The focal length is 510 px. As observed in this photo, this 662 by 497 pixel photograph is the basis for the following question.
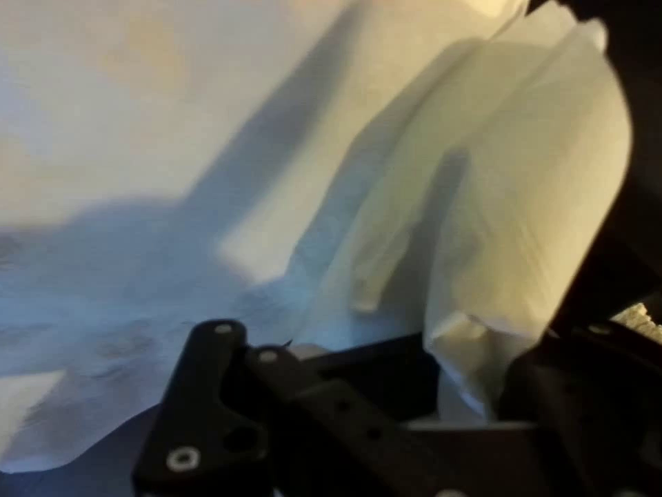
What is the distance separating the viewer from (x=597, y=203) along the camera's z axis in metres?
0.115

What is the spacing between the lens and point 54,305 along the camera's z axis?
5.47 inches

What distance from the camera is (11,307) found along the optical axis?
0.131 metres

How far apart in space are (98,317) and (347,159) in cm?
9.0

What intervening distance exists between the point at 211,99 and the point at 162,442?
0.075 m

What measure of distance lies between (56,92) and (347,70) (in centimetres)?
7.0

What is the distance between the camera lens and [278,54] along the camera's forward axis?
120 mm

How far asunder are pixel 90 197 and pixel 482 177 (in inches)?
3.63

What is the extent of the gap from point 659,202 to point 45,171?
1.466ft

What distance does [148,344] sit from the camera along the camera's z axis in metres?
0.174

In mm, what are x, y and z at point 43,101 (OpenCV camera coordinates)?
(-56, -29, 99)

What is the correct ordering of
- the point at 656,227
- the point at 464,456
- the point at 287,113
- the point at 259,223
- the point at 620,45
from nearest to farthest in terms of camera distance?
the point at 464,456, the point at 287,113, the point at 259,223, the point at 620,45, the point at 656,227

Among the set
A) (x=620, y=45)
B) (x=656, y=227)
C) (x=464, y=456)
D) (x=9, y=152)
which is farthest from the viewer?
(x=656, y=227)

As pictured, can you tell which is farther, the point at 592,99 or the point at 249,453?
the point at 592,99

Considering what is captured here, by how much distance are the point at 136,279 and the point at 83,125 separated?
0.055 m

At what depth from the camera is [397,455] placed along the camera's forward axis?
0.080 m

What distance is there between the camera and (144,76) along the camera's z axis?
10.6cm

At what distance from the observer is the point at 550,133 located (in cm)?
11.5

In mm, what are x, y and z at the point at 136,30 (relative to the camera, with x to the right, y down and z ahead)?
(-38, -43, 99)

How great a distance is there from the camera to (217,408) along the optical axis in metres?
0.097

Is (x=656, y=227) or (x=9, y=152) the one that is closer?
(x=9, y=152)

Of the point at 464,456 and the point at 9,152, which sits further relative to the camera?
the point at 9,152

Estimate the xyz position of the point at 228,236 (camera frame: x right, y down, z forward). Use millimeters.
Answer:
(-32, -4, 157)
